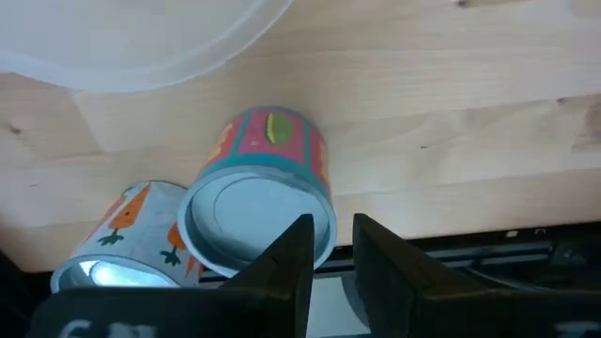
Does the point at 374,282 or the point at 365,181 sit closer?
the point at 374,282

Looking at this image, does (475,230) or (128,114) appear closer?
(128,114)

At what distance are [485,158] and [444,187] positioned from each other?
0.099 feet

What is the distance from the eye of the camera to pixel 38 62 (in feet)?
0.310

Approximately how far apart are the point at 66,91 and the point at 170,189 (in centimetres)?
7.1

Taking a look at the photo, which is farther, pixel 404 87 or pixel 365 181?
pixel 365 181

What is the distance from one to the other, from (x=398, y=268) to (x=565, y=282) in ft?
0.781

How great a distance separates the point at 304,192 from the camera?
0.122m

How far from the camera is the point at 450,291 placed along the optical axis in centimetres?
5.6

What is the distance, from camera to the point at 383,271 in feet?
0.242

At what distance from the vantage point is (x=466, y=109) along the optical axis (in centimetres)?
16.4

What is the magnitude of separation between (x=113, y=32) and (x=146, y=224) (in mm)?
93

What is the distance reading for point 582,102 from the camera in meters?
0.163

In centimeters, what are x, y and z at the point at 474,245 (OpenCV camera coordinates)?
(12.5, 5.3, 22.0)

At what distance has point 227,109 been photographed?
160 millimetres

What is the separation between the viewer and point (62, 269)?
140 mm

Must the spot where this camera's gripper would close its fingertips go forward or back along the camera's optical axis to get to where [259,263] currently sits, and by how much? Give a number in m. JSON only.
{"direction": "back", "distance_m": 0.041}

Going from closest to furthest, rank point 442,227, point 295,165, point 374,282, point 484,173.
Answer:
point 374,282
point 295,165
point 484,173
point 442,227

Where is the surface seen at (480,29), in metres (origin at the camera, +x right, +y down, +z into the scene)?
(0.082, -0.066, 0.139)

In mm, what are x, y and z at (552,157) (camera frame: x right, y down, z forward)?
(155, -9, 187)

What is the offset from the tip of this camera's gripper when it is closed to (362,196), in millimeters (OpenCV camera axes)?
(29, -3, 93)

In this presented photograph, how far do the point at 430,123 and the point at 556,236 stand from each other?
0.139m

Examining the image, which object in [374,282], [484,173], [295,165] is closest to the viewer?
[374,282]

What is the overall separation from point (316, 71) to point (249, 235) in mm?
84

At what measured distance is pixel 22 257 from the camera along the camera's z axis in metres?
0.229

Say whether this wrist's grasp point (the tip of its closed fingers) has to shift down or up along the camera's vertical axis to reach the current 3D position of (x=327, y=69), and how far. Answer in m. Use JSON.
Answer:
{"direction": "up", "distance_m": 0.070}

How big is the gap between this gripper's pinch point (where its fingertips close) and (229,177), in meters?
0.044
